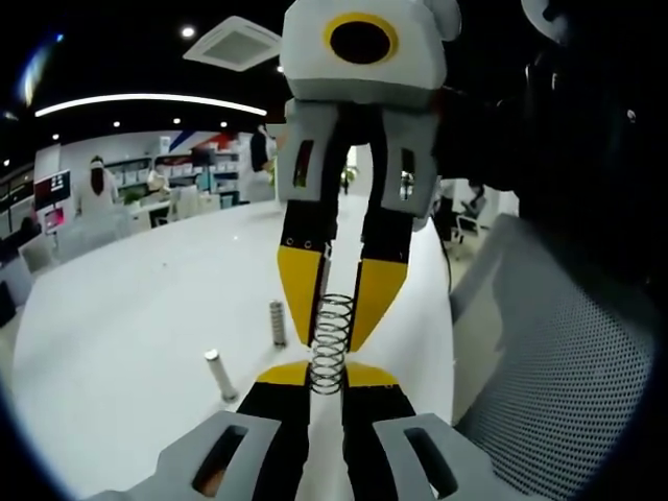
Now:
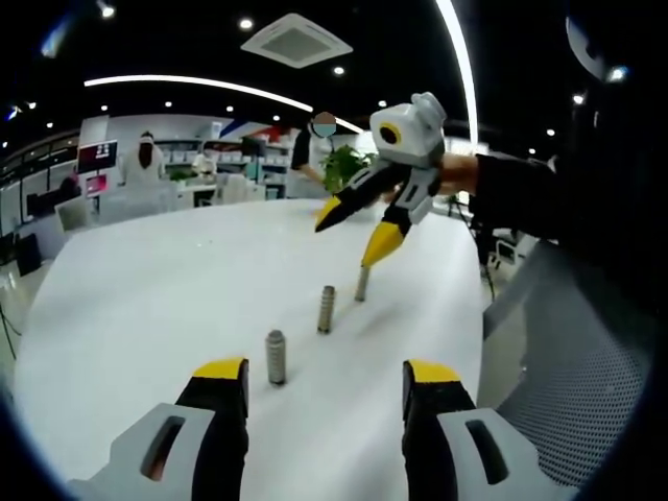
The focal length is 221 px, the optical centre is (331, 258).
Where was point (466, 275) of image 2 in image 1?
[426, 258]
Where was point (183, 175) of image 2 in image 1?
[136, 196]
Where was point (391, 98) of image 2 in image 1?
hidden
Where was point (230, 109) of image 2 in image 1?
[177, 121]
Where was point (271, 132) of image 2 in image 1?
[220, 139]
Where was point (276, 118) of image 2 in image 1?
[223, 124]
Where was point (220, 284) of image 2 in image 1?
[175, 310]
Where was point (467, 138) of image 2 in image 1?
hidden
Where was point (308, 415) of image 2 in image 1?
hidden
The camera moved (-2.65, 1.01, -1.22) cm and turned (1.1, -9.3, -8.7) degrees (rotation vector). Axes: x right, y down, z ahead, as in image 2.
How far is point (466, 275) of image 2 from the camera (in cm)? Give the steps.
In image 1: (426, 258)
Lens distortion: too large to triangulate
Depth ≈ 46.8 cm
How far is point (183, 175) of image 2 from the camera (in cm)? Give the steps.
In image 1: (136, 196)
Lens distortion: too large to triangulate
Depth ≈ 298.3 cm
